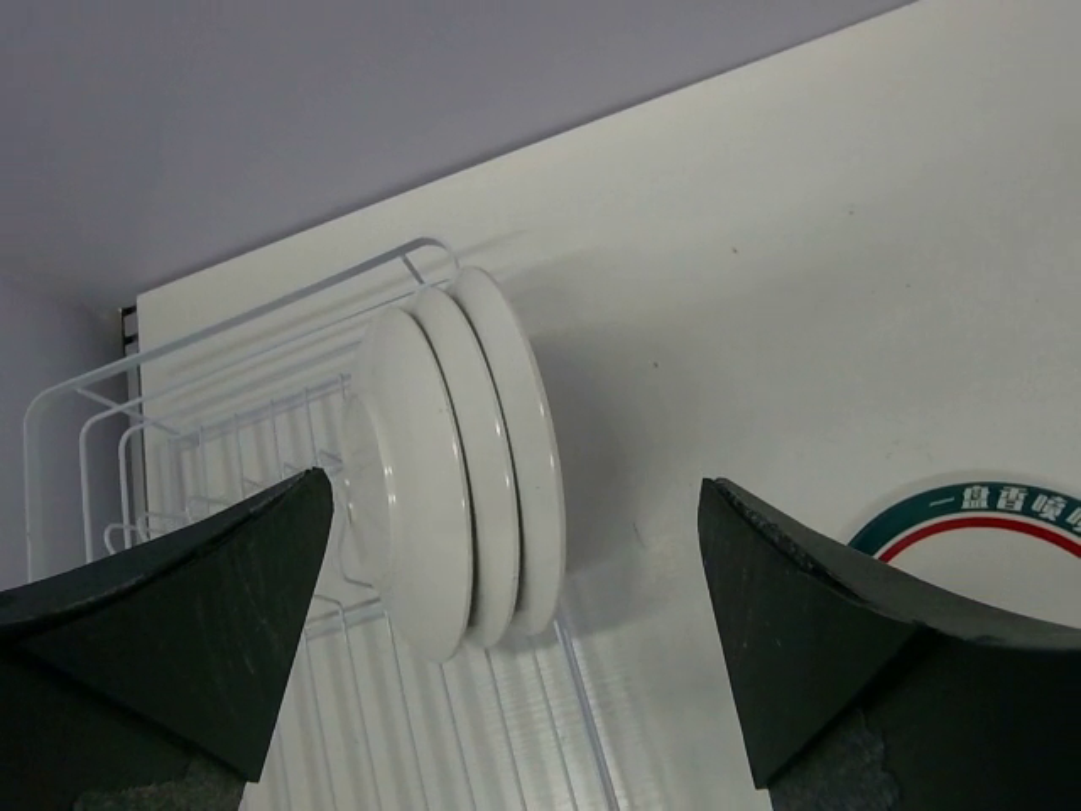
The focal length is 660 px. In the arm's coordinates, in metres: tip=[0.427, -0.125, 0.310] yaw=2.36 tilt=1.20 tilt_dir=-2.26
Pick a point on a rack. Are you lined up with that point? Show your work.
Rack: pixel (384, 727)
Spot straight below the gripper: (640, 575)
Offset right in the image: about -0.171 m
Offset up in the image: about -0.098 m
Image right, in the arm's axes = (cos(yaw), sin(yaw)) = (cos(2.36), sin(2.36)) = (-0.710, 0.704)
Image up, in the arm's axes = (-sin(yaw), cos(yaw)) = (-0.704, -0.710)
Move = offset right * image right + offset up * image up = -0.171 * (-0.710, 0.704) + (-0.098) * (-0.704, -0.710) = (0.190, -0.051) m
Target = tip + move = (0.427, -0.125) + (0.190, -0.051) = (0.617, -0.176) m
Distance to move = sqrt(0.190^2 + (-0.051)^2) = 0.197 m
Lined up (within 0.02 m)? 0.197 >= 0.02, so no
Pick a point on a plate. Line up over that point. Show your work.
Plate: pixel (519, 387)
Spot straight below the gripper: (640, 575)
Offset right in the image: about -0.032 m
Offset up in the image: about 0.067 m
Image right, in the arm's axes = (cos(yaw), sin(yaw)) = (cos(2.36), sin(2.36)) = (-0.710, 0.704)
Image up, in the arm's axes = (-sin(yaw), cos(yaw)) = (-0.704, -0.710)
Move = offset right * image right + offset up * image up = -0.032 * (-0.710, 0.704) + 0.067 * (-0.704, -0.710) = (-0.024, -0.070) m
Target = tip + move = (0.427, -0.125) + (-0.024, -0.070) = (0.403, -0.195) m
Distance to move = sqrt((-0.024)^2 + (-0.070)^2) = 0.074 m
Lined up before moving (within 0.02 m)? 0.074 >= 0.02, so no
